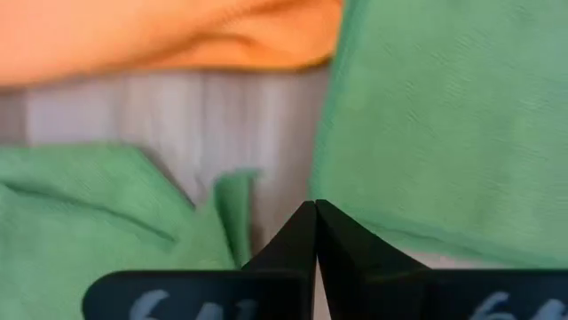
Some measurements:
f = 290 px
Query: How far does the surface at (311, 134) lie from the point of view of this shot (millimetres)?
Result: The depth is 146 mm.
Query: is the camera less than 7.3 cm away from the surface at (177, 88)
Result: no
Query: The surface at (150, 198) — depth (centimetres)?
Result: Somewhere near 14.5 cm.
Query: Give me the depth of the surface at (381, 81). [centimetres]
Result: I'd say 14.2 cm.
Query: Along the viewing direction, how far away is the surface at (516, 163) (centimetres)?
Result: About 13.7 cm from the camera.
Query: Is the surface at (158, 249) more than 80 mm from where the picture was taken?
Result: yes
